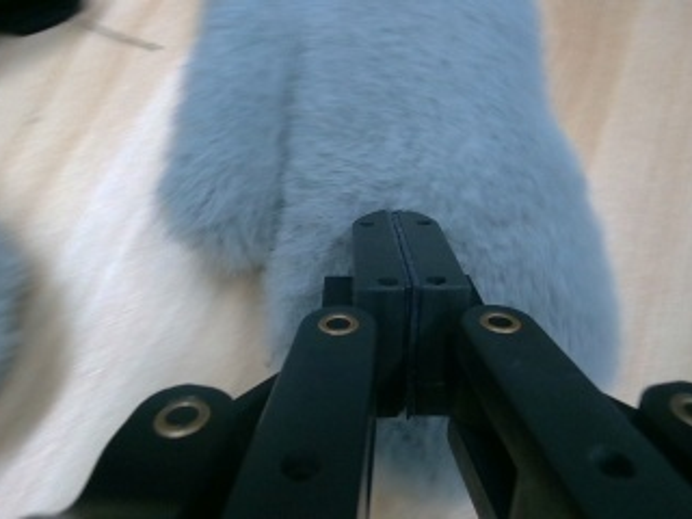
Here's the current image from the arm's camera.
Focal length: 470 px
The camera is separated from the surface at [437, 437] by 3.7in.
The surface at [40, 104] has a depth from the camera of 5.3in.
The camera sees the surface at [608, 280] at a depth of 5.0in.
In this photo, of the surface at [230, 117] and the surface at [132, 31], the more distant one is the surface at [132, 31].
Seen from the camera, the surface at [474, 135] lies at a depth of 4.8in.
